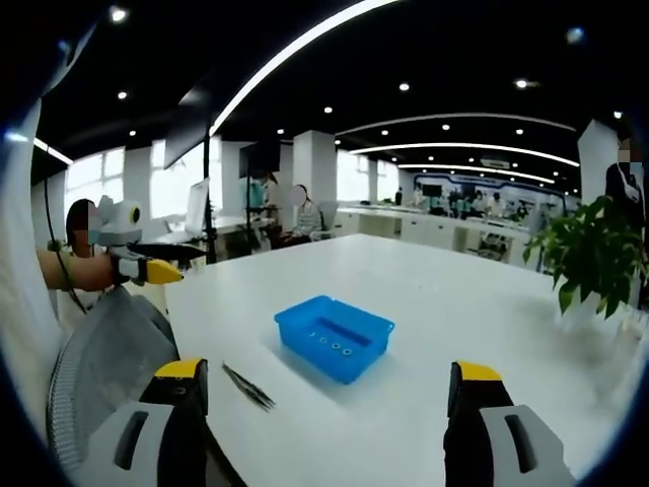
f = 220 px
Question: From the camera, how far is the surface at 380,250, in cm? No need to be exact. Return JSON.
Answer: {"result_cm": 100}

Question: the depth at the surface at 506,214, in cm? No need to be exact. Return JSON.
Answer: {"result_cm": 366}

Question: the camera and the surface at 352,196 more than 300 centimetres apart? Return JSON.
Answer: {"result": true}

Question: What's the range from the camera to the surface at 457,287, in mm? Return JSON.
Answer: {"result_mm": 558}

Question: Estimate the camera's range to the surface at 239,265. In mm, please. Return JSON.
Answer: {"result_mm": 779}

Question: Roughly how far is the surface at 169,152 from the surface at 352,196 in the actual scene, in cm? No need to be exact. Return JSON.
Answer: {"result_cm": 542}

